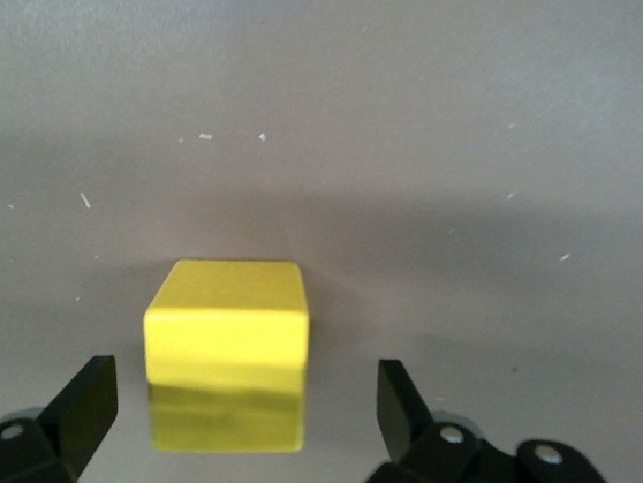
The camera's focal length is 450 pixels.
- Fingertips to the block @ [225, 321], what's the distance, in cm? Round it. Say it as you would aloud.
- Four centimetres.
